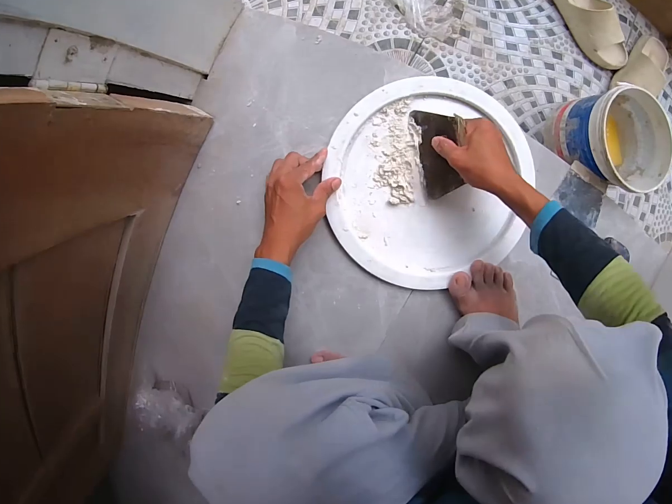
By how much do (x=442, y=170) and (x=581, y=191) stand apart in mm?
247

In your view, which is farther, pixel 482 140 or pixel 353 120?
pixel 353 120

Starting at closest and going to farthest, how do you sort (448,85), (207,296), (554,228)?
1. (554,228)
2. (448,85)
3. (207,296)

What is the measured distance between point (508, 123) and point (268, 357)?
0.430 meters

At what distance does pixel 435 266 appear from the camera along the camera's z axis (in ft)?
1.591

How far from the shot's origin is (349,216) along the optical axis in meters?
0.472

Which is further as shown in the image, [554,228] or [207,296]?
[207,296]

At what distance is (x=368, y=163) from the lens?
0.451 metres

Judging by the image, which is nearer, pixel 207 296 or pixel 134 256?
pixel 134 256

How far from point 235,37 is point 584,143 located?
1.805 feet

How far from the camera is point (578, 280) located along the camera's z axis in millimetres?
288

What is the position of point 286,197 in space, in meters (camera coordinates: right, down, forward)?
(-0.058, -0.064, 0.397)

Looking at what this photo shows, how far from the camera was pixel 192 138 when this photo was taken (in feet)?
1.383

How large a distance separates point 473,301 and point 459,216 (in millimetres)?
126

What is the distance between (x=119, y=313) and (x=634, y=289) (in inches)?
27.04

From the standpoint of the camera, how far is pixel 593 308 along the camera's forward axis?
0.270 meters

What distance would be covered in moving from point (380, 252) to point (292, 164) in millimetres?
175

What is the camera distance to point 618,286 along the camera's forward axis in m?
0.244

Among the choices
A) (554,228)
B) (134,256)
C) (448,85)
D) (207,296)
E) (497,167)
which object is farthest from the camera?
(207,296)

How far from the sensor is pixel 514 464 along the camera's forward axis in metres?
0.121

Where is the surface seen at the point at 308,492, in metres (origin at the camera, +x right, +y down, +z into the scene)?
(-0.020, 0.134, 0.158)

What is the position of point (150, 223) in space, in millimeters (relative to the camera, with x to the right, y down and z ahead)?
(-273, -44, 447)

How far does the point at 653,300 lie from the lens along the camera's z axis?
22.2cm
